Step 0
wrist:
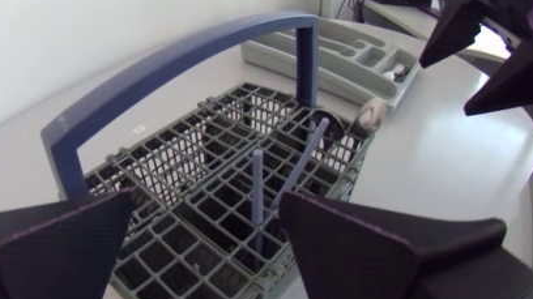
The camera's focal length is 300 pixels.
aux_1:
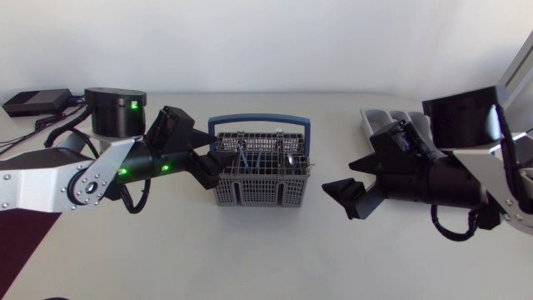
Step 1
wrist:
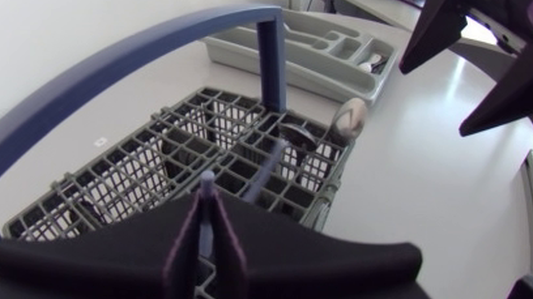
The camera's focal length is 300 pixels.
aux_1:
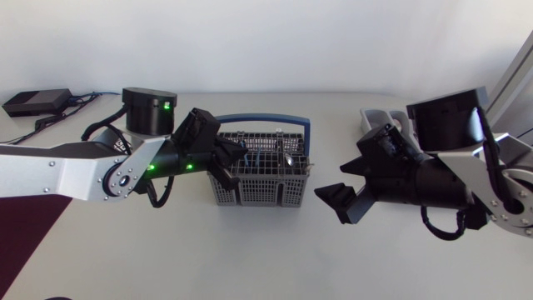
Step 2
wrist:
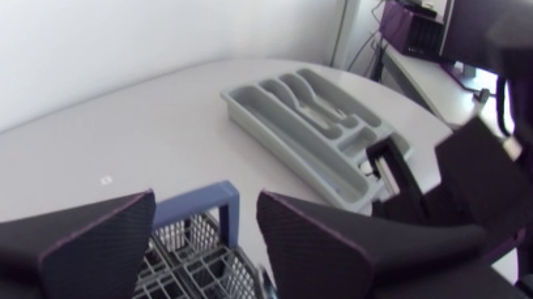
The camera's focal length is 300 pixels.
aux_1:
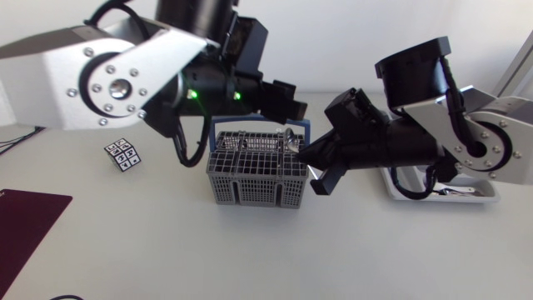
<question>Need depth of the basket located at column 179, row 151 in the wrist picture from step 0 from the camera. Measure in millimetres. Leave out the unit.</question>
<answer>222</answer>
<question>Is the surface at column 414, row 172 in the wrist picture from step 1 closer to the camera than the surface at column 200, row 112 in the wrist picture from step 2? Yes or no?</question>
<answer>Yes</answer>
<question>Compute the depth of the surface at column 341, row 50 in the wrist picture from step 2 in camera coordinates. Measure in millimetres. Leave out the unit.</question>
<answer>915</answer>
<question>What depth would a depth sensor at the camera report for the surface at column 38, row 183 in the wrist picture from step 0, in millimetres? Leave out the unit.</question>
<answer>325</answer>
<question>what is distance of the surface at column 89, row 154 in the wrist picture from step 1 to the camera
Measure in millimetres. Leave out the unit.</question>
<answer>361</answer>
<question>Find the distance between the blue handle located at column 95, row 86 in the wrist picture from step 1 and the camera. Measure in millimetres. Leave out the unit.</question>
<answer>90</answer>
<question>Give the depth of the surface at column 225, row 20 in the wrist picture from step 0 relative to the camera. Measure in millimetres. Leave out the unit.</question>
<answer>892</answer>
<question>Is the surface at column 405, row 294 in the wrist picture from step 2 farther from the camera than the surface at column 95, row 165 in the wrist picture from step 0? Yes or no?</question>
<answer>No</answer>
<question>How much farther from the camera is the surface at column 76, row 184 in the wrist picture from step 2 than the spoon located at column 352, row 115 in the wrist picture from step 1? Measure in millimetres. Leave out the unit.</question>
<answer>217</answer>
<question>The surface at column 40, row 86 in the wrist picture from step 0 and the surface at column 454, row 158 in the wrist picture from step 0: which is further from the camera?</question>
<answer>surface at column 40, row 86 in the wrist picture from step 0</answer>
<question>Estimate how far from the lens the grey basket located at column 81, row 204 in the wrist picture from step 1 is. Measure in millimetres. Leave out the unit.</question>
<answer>161</answer>
